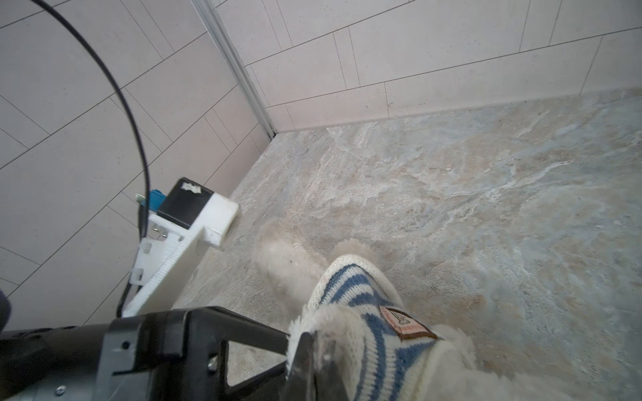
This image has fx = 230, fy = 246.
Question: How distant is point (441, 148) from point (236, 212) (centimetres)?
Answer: about 41.9 cm

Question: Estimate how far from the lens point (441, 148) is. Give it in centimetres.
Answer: about 42.9 cm

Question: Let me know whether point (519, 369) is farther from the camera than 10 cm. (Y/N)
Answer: Y

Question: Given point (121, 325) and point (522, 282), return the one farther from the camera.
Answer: point (522, 282)

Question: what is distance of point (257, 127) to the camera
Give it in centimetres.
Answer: about 76.4 cm

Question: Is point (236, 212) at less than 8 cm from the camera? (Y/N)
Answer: N

